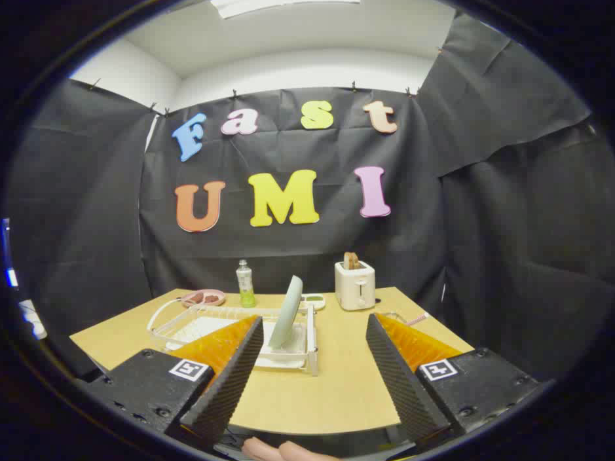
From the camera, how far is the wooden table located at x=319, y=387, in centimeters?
About 28.6 cm.

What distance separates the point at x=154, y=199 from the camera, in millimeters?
Depth: 1025 mm.

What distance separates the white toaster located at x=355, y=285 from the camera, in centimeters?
Depth: 68.3 cm.

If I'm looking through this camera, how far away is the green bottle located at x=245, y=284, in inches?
Around 31.2 in.

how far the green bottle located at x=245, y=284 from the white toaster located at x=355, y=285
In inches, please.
Just about 16.7 in.

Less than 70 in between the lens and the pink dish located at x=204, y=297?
yes

